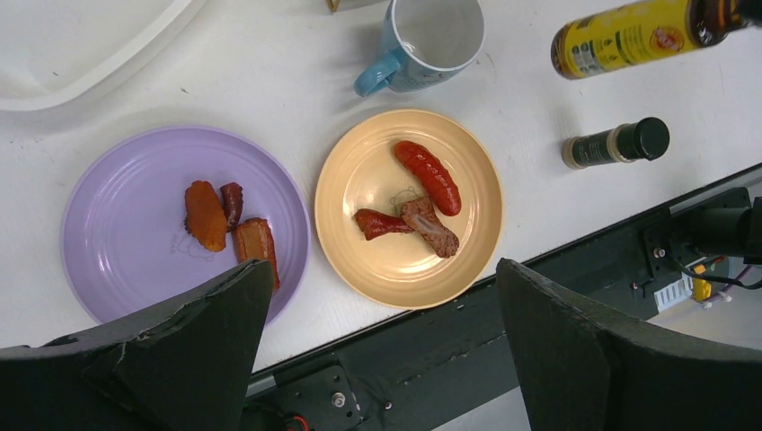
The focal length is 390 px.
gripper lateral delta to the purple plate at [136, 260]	left by 0.219 meters
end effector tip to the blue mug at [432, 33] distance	0.303 meters
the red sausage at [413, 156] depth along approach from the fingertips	0.215 meters
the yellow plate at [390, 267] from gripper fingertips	0.253 meters
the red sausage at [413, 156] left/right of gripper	right
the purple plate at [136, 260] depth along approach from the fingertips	0.107 meters
